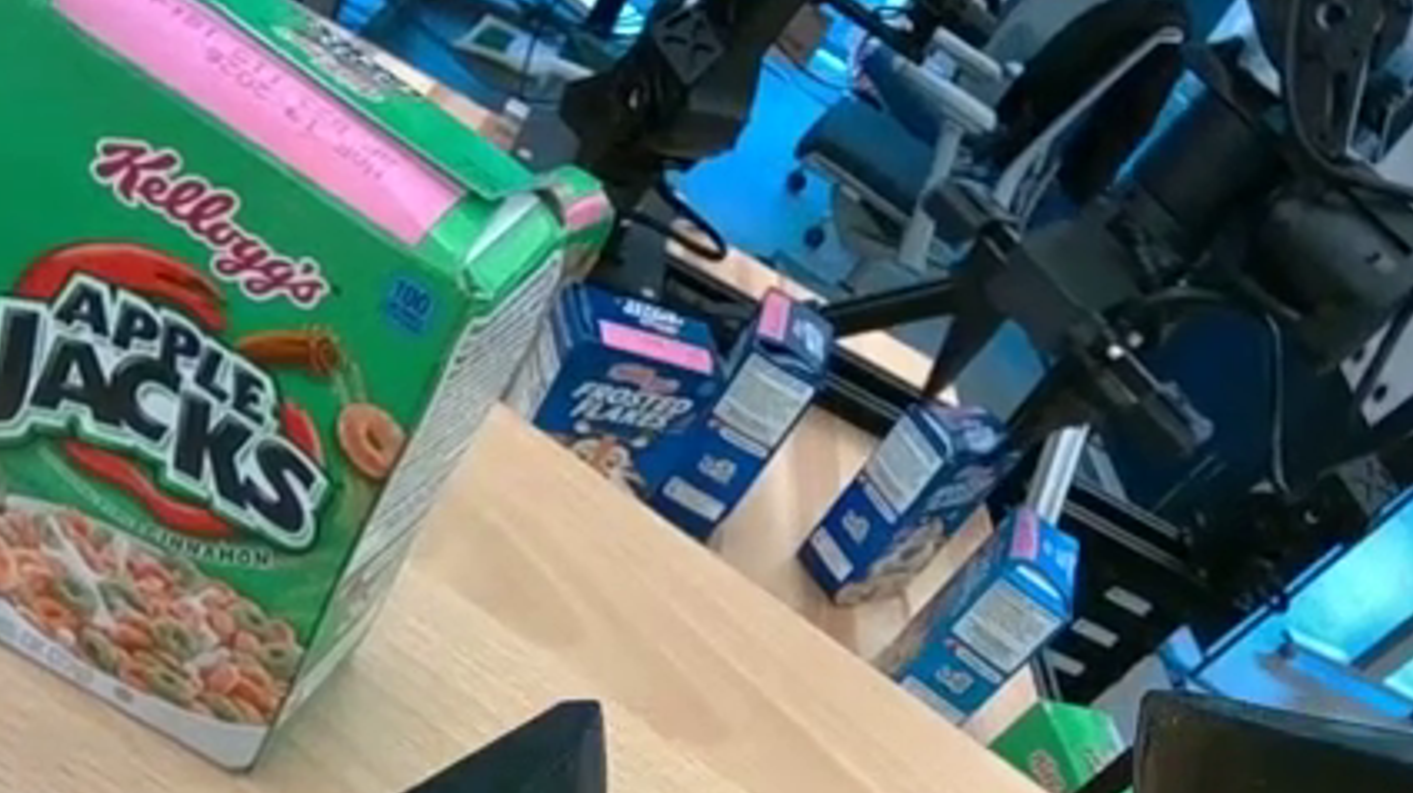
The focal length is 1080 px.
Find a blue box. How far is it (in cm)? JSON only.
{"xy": [941, 461], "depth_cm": 59.7}
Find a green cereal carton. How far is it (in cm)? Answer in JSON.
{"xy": [261, 261], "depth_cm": 14.8}
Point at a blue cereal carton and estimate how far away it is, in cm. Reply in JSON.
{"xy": [778, 354], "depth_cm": 54.7}
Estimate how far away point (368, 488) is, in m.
0.16
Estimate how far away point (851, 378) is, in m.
0.82
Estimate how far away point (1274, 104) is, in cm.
47.7
